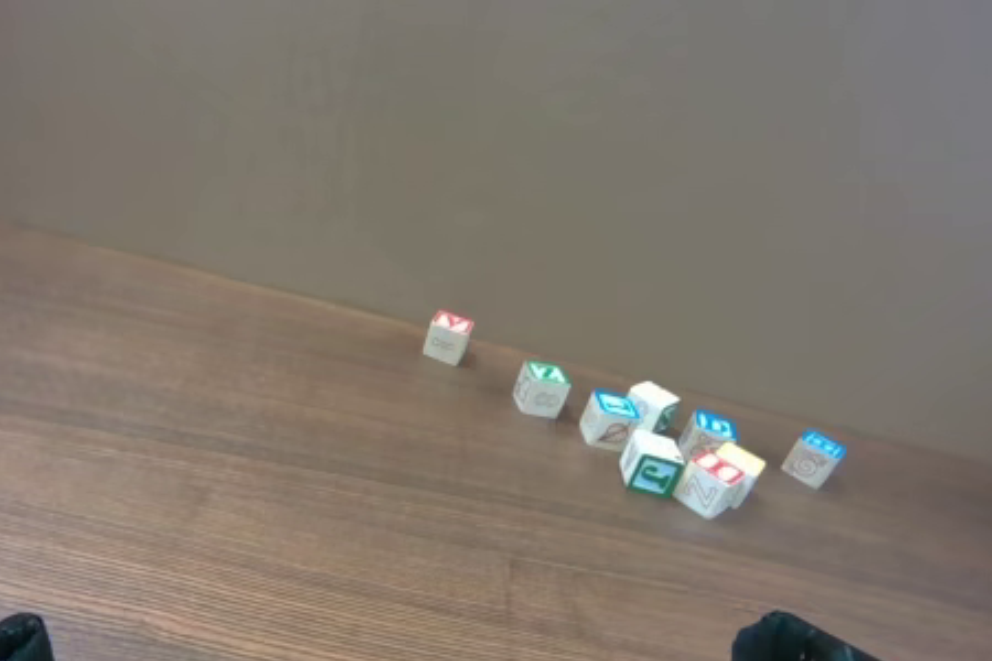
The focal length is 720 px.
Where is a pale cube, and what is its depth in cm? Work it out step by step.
Location: (609, 421)
Edges: (595, 447), (621, 395)
Apparent span = √((621 − 595)² + (447 − 395)²) = 58 px
Physical span ≈ 4.2 cm
Distance = focal length × physical span / apparent span = 720 × 4.2 / 58 = 52.1 cm
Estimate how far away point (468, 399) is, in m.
0.531
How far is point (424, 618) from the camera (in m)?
0.335
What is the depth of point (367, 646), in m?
0.311
